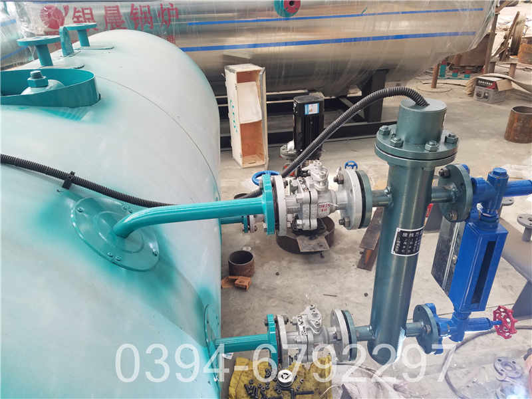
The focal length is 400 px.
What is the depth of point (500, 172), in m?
0.784
